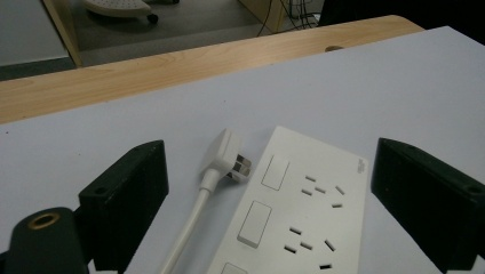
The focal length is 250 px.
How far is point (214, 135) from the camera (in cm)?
24.0
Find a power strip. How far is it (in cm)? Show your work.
Position in the image: (293, 233)
Edges: (242, 198), (359, 244)
Apparent size = √((359 - 242)² + (244 - 198)²) = 126 px
True size ≈ 8.3 cm
Distance = focal length × true size / apparent size = 250 × 8.3 / 126 = 16.5 cm
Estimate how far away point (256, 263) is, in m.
0.149
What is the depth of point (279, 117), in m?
0.266
